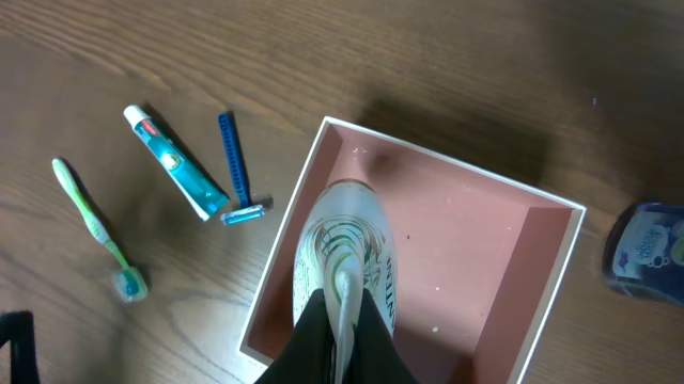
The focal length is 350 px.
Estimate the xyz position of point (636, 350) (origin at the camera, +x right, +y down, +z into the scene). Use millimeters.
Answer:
(260, 140, 301)

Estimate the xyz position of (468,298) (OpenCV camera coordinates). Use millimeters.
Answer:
(121, 100, 322)

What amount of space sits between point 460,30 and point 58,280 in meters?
0.50

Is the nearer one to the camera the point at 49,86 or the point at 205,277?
the point at 205,277

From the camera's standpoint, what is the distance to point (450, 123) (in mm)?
333

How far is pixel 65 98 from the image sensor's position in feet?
1.29

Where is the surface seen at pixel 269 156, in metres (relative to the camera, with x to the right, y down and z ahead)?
(-0.071, -0.035, 0.356)

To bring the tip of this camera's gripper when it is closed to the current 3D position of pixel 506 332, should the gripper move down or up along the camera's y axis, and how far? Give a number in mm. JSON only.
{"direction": "down", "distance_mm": 77}

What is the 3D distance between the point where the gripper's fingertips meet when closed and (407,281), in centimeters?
25.0

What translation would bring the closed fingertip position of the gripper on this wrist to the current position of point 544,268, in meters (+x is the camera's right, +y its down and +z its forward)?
(0.150, 0.022, 0.157)

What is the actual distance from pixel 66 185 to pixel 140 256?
116mm

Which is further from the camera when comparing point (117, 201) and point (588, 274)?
point (117, 201)

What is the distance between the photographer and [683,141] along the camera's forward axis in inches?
11.95

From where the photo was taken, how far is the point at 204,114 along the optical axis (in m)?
0.37

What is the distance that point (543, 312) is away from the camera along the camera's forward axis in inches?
9.14

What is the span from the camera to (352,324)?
74mm

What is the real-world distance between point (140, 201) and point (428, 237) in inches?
11.99

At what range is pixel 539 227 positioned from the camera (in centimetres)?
28.1

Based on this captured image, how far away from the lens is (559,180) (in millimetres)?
316

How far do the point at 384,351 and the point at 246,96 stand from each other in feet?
1.12

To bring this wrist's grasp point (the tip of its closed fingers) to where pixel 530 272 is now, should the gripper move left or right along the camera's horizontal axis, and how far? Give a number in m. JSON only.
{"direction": "right", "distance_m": 0.151}

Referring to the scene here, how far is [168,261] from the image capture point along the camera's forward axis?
0.37 metres

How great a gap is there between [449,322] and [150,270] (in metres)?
0.31

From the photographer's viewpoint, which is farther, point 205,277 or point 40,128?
point 40,128

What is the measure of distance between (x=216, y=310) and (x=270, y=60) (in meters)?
0.27
